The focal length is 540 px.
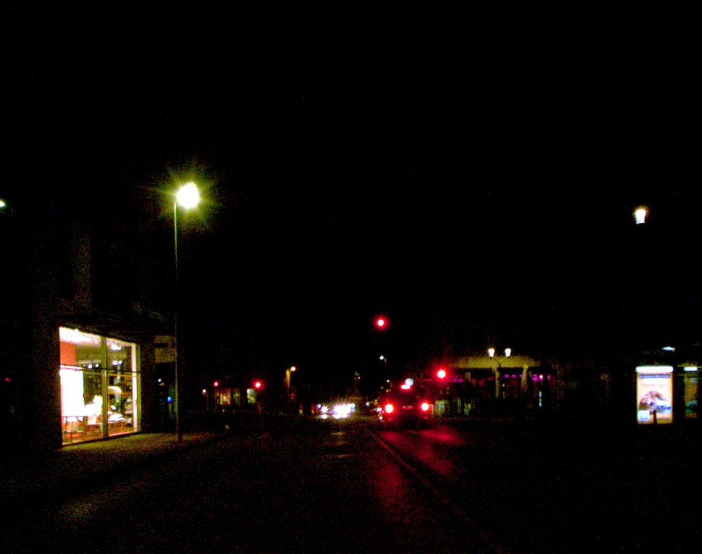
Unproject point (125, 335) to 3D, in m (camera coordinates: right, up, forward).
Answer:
(-7.74, -1.98, 18.49)

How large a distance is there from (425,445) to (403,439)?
252 cm

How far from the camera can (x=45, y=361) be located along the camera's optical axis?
47.0ft

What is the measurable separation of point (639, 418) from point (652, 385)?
1.16 metres

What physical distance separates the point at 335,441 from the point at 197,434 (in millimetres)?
6396

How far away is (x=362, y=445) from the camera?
16.8 meters

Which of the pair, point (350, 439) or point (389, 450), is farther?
point (350, 439)

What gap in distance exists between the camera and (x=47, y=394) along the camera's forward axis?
1427cm

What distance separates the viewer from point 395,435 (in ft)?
67.1

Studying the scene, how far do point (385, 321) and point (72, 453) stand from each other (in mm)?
22645

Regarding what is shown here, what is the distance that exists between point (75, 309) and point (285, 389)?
48.8m

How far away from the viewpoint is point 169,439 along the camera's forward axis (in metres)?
18.9

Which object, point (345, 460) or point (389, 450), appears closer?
point (345, 460)

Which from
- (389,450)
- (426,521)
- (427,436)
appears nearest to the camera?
(426,521)

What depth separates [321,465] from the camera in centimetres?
1241

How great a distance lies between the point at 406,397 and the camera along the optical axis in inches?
913

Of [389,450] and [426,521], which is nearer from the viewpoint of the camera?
[426,521]

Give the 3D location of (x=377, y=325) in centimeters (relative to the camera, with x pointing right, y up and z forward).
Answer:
(171, -306, 3426)

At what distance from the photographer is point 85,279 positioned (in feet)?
56.7

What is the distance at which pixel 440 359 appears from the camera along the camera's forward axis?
135 ft

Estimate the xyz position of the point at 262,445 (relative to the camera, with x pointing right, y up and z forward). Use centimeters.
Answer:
(-304, -573, 1787)

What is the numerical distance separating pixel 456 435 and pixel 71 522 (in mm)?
14973

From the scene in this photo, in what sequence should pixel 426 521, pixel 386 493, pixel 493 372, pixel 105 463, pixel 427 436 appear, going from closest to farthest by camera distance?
pixel 426 521 < pixel 386 493 < pixel 105 463 < pixel 427 436 < pixel 493 372
